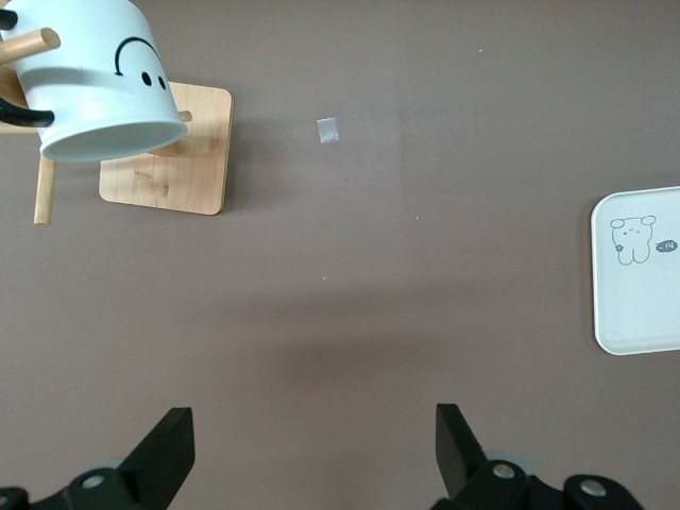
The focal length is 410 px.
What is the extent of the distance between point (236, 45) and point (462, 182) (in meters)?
0.34

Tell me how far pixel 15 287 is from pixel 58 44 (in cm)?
48.3

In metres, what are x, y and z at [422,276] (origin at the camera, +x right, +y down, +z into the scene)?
(0.105, 0.023, 0.548)

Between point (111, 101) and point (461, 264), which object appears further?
point (461, 264)

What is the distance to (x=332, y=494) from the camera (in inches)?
23.14

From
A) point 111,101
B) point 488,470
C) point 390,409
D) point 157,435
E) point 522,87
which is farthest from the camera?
point 390,409

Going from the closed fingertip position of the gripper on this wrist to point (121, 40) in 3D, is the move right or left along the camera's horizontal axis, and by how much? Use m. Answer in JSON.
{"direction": "left", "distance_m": 0.121}

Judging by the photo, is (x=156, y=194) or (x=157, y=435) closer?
(x=157, y=435)

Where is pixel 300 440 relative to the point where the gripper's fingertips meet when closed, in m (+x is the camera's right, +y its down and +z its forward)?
(-0.050, 0.193, 0.413)

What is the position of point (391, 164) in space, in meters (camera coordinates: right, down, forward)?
(0.062, -0.123, 0.531)

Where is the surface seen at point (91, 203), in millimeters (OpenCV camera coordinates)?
(-332, -74, 540)

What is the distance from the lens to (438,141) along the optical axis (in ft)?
1.73

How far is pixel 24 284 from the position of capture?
1.816 feet

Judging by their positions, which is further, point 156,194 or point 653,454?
point 653,454

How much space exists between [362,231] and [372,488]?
0.37 m

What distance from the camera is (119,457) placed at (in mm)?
582

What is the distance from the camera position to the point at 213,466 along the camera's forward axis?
583 mm

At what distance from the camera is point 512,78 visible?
51.7 cm

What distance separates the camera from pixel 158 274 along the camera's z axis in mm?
550

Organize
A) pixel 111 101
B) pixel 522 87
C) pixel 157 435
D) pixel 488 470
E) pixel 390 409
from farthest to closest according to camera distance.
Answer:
1. pixel 390 409
2. pixel 522 87
3. pixel 111 101
4. pixel 157 435
5. pixel 488 470

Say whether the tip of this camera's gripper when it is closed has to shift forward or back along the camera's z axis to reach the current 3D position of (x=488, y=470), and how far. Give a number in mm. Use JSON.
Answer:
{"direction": "back", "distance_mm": 58}

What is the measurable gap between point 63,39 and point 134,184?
0.33 meters

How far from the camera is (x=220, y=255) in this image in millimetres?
547

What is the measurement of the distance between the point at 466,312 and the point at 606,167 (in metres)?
0.26

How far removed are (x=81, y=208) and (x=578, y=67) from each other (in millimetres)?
668

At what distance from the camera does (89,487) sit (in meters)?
0.10

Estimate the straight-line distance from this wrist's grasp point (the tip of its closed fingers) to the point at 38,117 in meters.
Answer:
0.22
